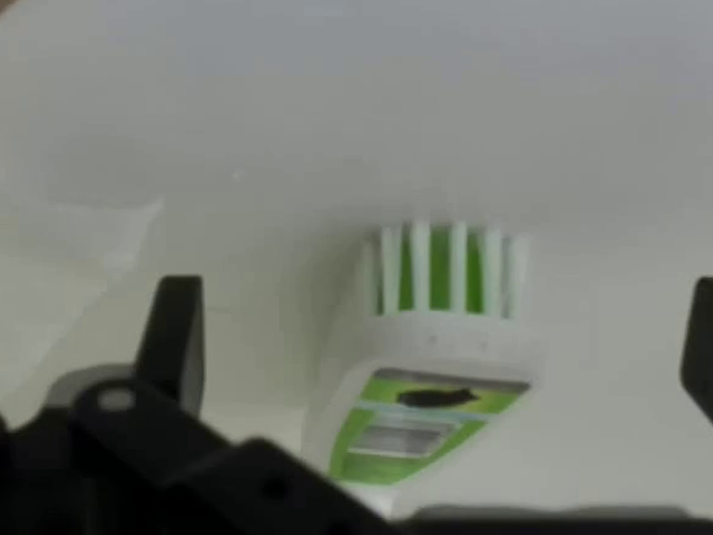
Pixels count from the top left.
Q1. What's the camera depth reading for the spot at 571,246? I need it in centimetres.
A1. Roughly 18.7 cm.

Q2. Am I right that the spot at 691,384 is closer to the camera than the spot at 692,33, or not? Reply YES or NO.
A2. NO.

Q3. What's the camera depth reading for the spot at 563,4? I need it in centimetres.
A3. Roughly 12.8 cm.

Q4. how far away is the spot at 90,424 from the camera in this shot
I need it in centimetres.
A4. Roughly 10.9 cm.

